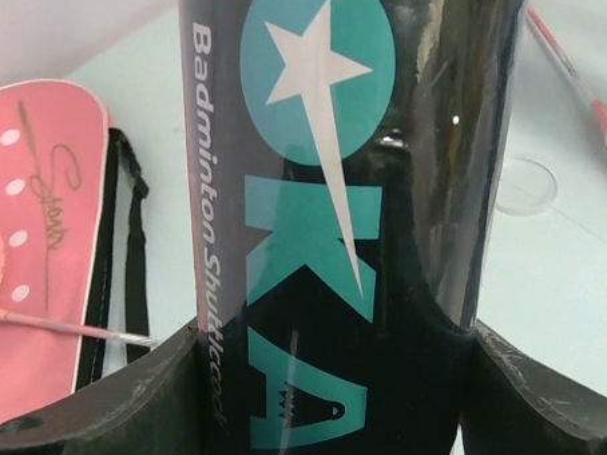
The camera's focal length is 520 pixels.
What's the range from the camera to the spot at (x=19, y=295) in centimeters?
about 46.7cm

Tell me how far into the scene the tube near (x=342, y=179) sits, measured from the camera. Use centimeters.
about 8.6cm

Using depth, how far is the spot at (x=249, y=169) from the tube near (x=342, y=179) in centimeters?
about 1.6cm

